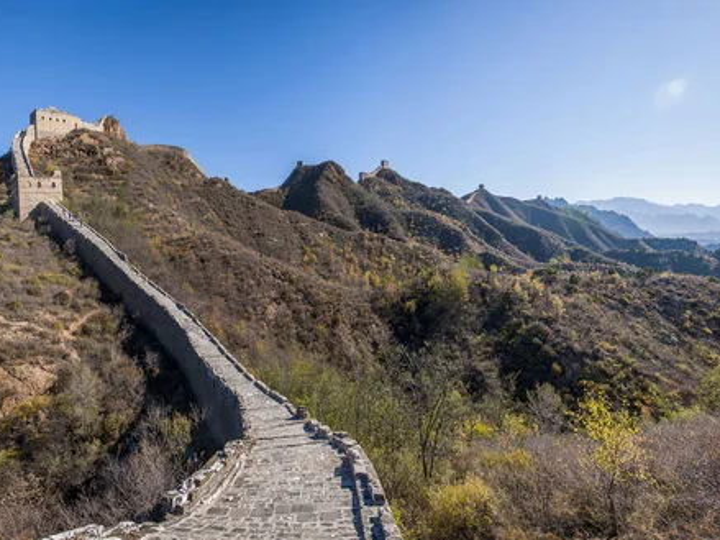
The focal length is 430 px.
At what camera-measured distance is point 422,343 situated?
119ft

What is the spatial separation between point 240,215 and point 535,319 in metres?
32.9

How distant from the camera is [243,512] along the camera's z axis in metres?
6.72

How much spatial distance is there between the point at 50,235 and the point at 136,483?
70.1 feet

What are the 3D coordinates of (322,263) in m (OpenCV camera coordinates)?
(-4.49, -0.73, 49.64)

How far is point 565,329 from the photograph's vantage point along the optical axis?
35015mm

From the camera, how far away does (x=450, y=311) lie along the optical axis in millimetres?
38832

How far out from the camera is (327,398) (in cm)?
1510

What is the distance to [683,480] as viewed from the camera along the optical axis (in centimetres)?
899

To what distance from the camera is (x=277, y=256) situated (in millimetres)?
46140

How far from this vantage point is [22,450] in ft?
36.2

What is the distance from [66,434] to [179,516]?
7.82m

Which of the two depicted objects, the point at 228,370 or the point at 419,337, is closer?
the point at 228,370

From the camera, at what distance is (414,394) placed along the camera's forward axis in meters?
15.9

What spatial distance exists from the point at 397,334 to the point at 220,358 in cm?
2371

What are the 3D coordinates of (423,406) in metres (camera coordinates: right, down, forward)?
(2.10, 4.61, 14.89)

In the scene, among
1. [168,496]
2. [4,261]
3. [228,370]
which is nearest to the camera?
[168,496]

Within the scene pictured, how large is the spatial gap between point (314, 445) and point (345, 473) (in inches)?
53.0

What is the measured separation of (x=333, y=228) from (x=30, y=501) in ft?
167

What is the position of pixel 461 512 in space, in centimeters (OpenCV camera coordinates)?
(208, 505, 923)

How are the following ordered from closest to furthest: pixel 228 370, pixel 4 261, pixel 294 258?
pixel 228 370 → pixel 4 261 → pixel 294 258

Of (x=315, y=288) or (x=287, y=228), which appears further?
(x=287, y=228)

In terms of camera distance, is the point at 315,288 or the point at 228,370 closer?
the point at 228,370
